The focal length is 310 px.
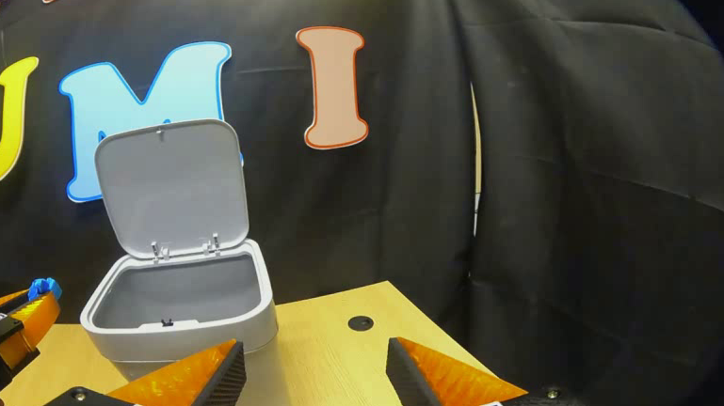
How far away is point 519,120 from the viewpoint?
1.841ft

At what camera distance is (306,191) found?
23.96 inches

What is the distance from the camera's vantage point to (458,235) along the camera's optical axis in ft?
2.395

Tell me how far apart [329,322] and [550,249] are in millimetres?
514

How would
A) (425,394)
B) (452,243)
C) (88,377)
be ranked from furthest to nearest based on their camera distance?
1. (452,243)
2. (88,377)
3. (425,394)

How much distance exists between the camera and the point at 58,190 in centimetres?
34.6

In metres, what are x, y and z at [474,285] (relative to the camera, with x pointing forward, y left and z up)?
(0.734, -0.306, -0.239)

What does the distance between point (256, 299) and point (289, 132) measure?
0.352 metres

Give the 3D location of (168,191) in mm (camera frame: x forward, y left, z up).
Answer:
(317, 236, 19)

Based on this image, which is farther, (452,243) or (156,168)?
(452,243)

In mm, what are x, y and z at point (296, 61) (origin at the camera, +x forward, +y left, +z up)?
(522, 117, 318)

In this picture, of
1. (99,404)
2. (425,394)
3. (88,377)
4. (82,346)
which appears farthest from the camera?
(82,346)

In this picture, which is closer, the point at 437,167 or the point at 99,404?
the point at 99,404

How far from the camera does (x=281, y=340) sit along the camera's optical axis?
1.767 ft

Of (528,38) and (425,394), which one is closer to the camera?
(425,394)

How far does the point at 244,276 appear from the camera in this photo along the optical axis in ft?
1.279

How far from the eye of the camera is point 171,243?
343 mm

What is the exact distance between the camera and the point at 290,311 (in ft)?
2.101

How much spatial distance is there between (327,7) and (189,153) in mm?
494

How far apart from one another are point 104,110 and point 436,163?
2.332 feet

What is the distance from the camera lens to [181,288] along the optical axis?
360 millimetres

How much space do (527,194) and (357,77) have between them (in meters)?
0.455

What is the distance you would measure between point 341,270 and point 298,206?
219mm
